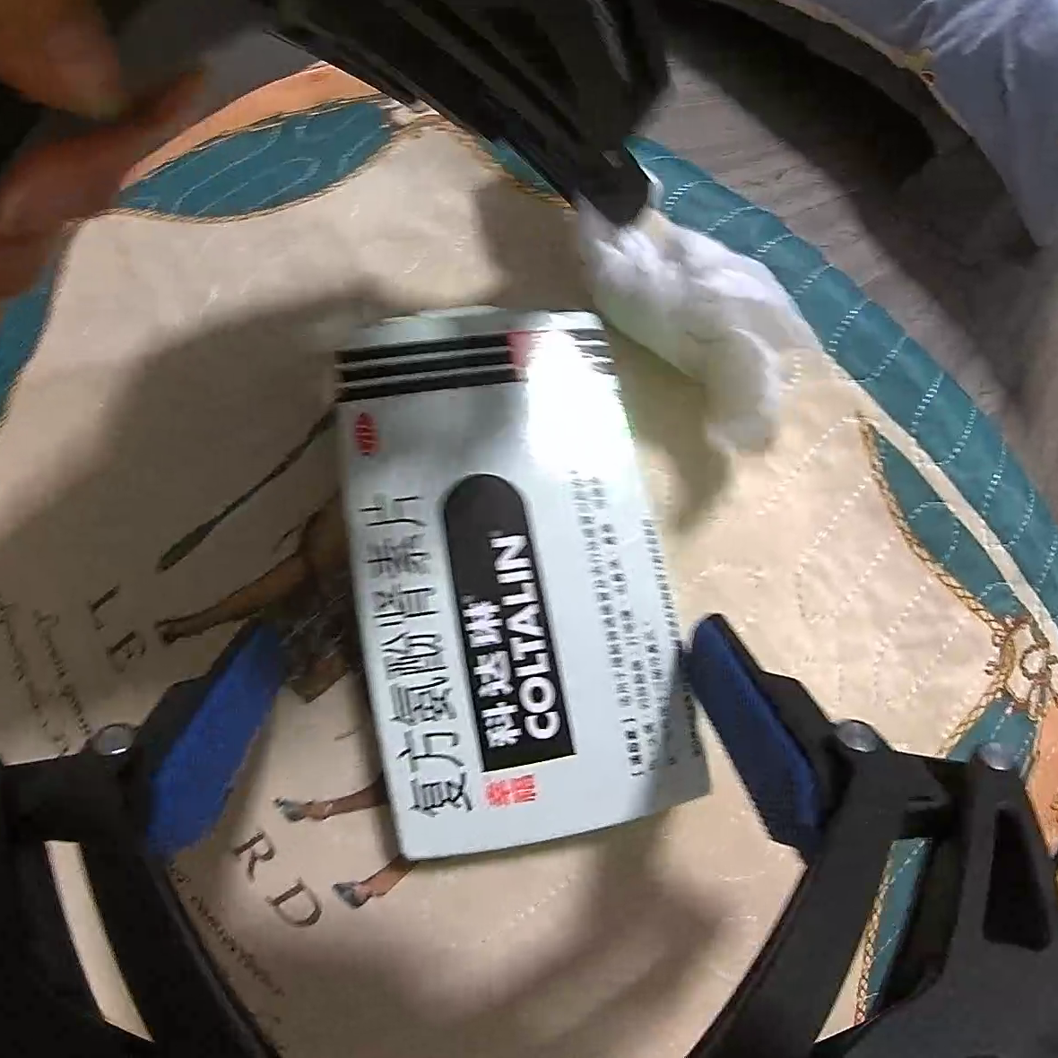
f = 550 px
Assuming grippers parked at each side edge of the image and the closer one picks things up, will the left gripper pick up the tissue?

no

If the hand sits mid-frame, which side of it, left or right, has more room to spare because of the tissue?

left

